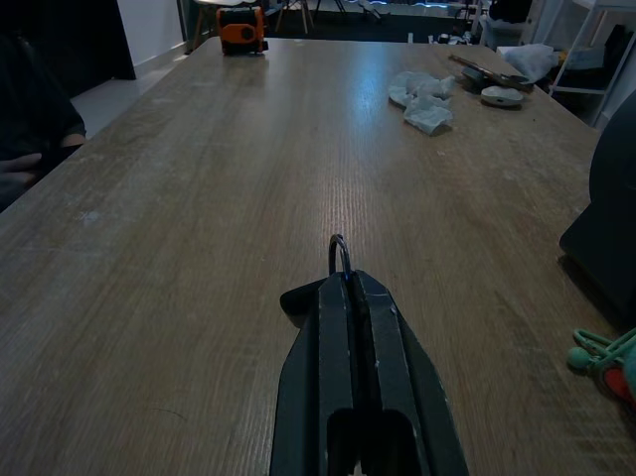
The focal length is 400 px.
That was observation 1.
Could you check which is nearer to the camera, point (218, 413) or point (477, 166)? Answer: point (218, 413)
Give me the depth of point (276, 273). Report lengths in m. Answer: 0.302 m
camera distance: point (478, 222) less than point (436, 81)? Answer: yes
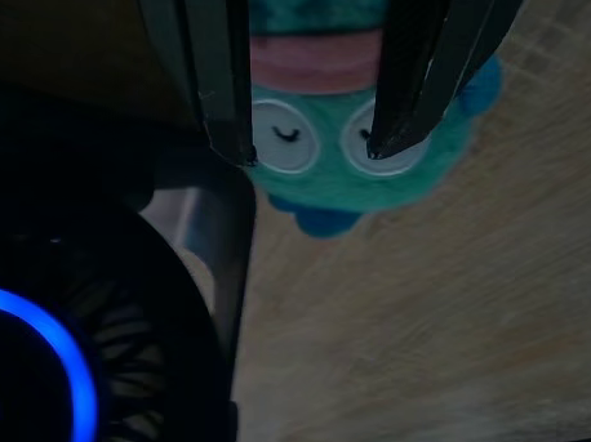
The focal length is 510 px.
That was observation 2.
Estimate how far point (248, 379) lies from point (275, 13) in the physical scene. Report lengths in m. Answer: 0.357 m
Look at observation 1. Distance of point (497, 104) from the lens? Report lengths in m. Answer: 0.597 m
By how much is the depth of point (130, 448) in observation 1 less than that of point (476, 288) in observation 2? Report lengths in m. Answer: 0.074 m
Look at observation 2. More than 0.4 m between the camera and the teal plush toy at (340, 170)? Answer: no
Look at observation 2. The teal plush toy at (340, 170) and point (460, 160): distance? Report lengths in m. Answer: 0.051 m
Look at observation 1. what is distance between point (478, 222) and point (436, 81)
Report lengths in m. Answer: 0.334 m
